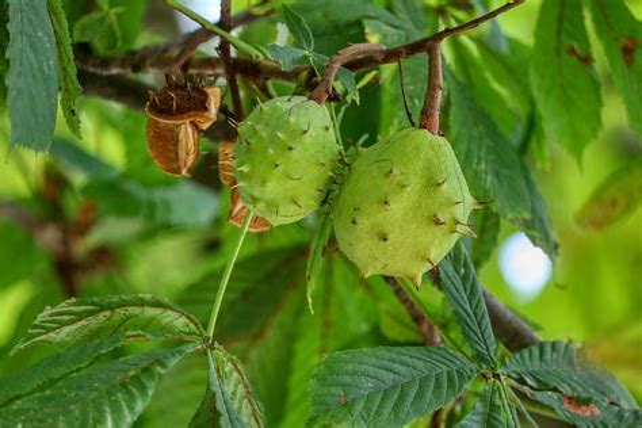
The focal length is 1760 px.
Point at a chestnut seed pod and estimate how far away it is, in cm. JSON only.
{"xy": [184, 104], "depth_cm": 66.8}
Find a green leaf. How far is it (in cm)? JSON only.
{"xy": [111, 321], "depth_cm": 62.5}
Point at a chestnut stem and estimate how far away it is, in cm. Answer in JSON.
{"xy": [432, 91], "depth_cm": 64.6}
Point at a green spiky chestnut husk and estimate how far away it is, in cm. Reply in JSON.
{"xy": [402, 205], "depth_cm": 61.4}
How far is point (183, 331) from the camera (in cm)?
62.9
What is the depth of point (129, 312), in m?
0.63
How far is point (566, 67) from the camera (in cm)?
79.2
